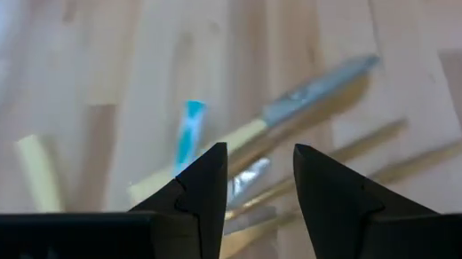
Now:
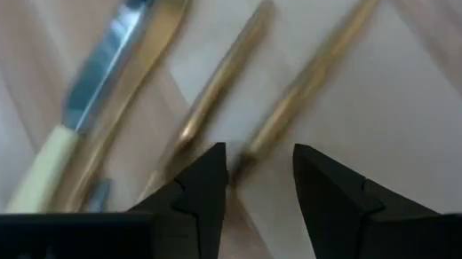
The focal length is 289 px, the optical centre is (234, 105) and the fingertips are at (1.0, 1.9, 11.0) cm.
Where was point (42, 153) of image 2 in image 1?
[241, 126]
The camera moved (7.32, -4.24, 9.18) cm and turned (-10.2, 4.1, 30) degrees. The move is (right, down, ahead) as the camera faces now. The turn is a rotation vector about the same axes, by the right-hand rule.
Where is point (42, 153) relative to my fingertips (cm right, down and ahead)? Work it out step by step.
Match in image 1: (241, 126)
Lens distortion: small
Without the rotation = (241, 126) rotated by (10.2, -4.1, -30) degrees = (218, 76)
Shift in x = 218 - 42 = 176 px
Pixels from centre = 218 - 234 = -16 px
Depth = (focal length * move right - pixels from centre * move ahead) / shift = (289 * 7.32 - (-16) * 9.18) / 176 = (2115.48 - (-146.88)) / 176 = 2262.36 / 176 = 12.9 cm
Right of the camera = (x - centre x) * depth / focal length = (42 - 234) * 12.9 / 289 = -8.6 cm
Down from the camera = (y - centre y) * depth / focal length = (153 - 105) * 12.9 / 289 = 2.1 cm
From the fingertips = (right, down, depth) - fingertips = (-8.6, 2.1, 12.9) - (1.0, 1.9, 11.0) = (-9.6, 0.2, 1.9) cm
If I closed now, would that point be between the fingertips? no
